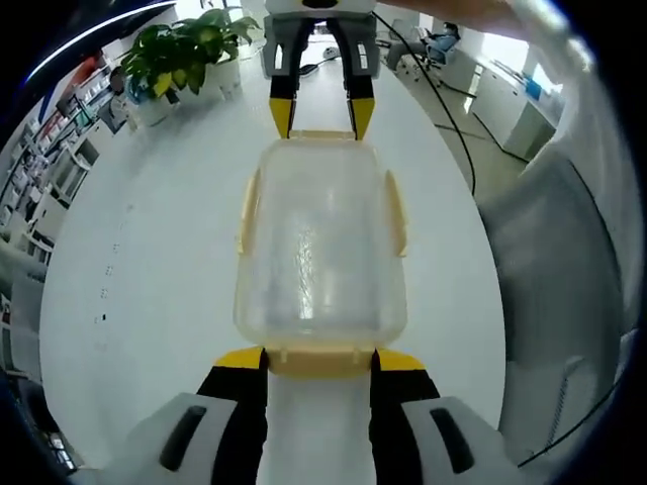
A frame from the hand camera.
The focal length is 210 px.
**Question:** Relative to the surface at 338,416, how far back does the white table located at 152,273 sit?
**Answer:** 72 mm

**Question:** From where this photo was taken, how far away is the surface at 297,333?
**Answer:** 170 mm

**Question:** Now determine: the surface at 485,334 or the surface at 458,138, which is farther from the camera?
**Answer:** the surface at 458,138

**Question:** depth check: the surface at 421,234 beyond the surface at 305,359? Yes or no?
**Answer:** yes

**Question:** What's the spatial distance between the surface at 485,334 and the white table located at 152,273?
**Answer:** 444 mm

**Question:** What's the depth of the surface at 383,223 in this frame?
**Answer:** 204 mm

**Question:** Can you estimate how far the surface at 305,359 is from the surface at 421,234?
**Answer:** 202 mm

**Question:** Could you tell me how far apart the surface at 458,138 and the surface at 338,416 really are?
**Answer:** 2182 mm

